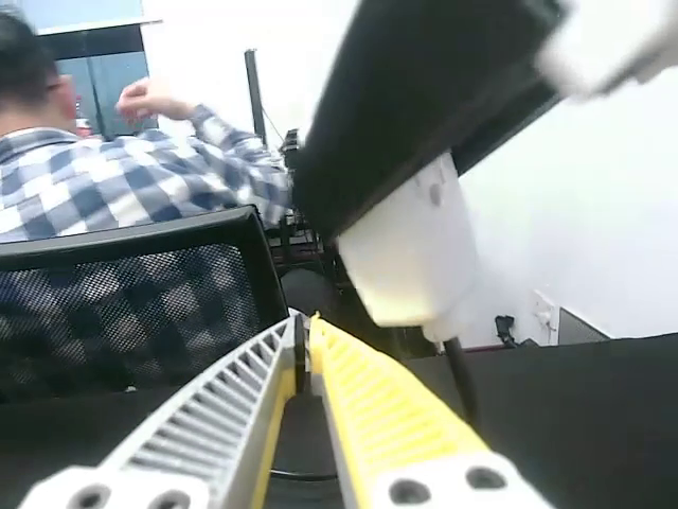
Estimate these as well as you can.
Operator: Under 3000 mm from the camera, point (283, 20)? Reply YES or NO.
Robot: YES.
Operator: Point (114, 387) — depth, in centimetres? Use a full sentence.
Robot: The camera sees point (114, 387) at a depth of 57 cm.
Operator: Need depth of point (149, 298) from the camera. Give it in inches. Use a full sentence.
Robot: The distance from the camera to point (149, 298) is 20 in.
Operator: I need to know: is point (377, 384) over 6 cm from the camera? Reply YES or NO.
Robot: YES.
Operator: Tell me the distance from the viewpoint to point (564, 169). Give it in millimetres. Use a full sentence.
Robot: The z-distance from the camera to point (564, 169) is 1301 mm.
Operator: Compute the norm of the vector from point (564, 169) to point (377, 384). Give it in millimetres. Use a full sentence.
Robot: The 3D distance between point (564, 169) and point (377, 384) comes to 1376 mm.
